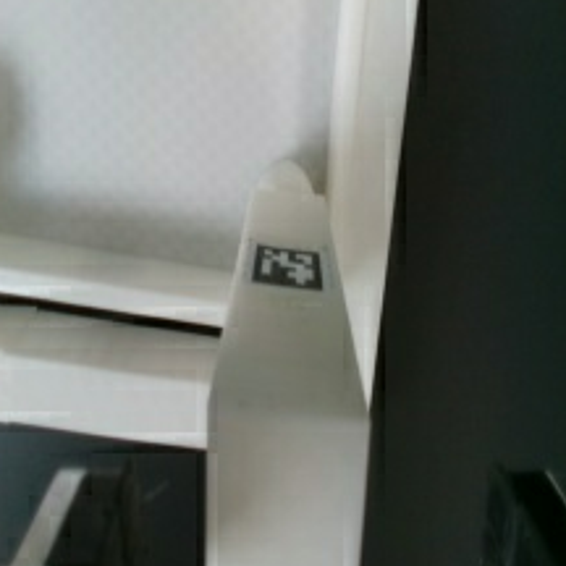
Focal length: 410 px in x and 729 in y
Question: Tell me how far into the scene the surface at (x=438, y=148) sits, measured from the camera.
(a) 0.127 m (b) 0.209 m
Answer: b

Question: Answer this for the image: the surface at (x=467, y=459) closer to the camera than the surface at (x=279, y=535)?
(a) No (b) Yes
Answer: a

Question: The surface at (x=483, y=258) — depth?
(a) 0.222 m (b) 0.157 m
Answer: a

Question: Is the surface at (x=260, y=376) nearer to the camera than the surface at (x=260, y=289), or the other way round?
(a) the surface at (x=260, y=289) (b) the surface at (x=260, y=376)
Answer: b

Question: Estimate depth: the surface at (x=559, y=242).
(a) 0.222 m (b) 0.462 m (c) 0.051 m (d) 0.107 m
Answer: a

